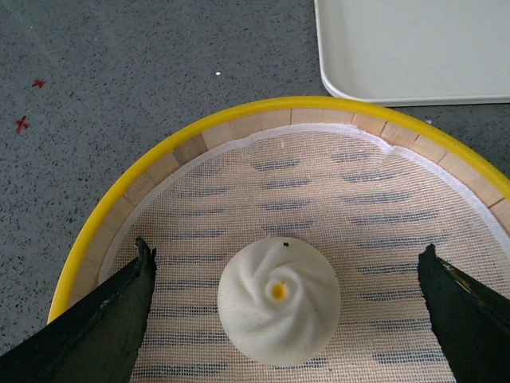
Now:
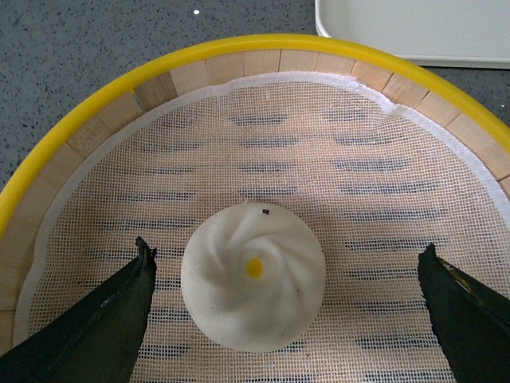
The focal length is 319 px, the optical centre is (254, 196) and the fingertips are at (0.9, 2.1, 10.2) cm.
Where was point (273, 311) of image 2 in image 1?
[296, 328]
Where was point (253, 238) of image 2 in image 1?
[277, 267]
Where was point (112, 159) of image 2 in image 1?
[156, 205]
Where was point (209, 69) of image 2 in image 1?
[233, 127]
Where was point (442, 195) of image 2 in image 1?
[442, 221]
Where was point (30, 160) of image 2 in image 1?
[97, 211]
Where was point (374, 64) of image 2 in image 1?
[369, 115]
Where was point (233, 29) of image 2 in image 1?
[250, 85]
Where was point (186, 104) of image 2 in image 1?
[215, 156]
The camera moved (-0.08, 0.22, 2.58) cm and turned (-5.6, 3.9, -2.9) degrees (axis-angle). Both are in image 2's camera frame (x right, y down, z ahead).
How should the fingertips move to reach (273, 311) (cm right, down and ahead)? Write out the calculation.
In image 1: (296, 328)
Lens distortion: small
With the camera's turn undone = (296, 328) rotated by (5.6, -3.9, 2.9) degrees = (267, 293)
Parallax in y = 293 - 311 = -18 px
Pixels from centre = 293 - 196 = 97 px
Depth = (focal length * move down - pixels from centre * move ahead) / parallax = (319 * 0.22 - 97 * 2.58) / (-18) = (70.18 - 250.26) / (-18) = -180.08 / (-18) = 10.0 cm
Right of the camera = (x - centre x) * depth / focal length = (273 - 254) * 10.0 / 319 = 0.6 cm
Down from the camera = (y - centre y) * depth / focal length = (311 - 196) * 10.0 / 319 = 3.6 cm
From the fingertips = (right, down, depth) - fingertips = (0.6, 3.6, 10.0) - (0.9, 2.1, 10.2) = (-0.3, 1.5, -0.2) cm
Is that point where the fingertips would close? maybe
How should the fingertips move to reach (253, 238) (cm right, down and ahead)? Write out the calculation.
In image 1: (277, 267)
Lens distortion: small
With the camera's turn undone = (277, 267) rotated by (5.6, -3.9, 2.9) degrees = (252, 235)
Parallax in y = 235 - 238 = -3 px, too small to triangulate
Depth ~ 11.3 cm
Right of the camera = (x - centre x) * depth / focal length = (253 - 254) * 11.3 / 319 = 0.0 cm
Down from the camera = (y - centre y) * depth / focal length = (238 - 196) * 11.3 / 319 = 1.5 cm
From the fingertips = (right, down, depth) - fingertips = (0.0, 1.5, 11.3) - (0.9, 2.1, 10.2) = (-0.9, -0.6, 1.1) cm
Is that point where the fingertips would close? maybe
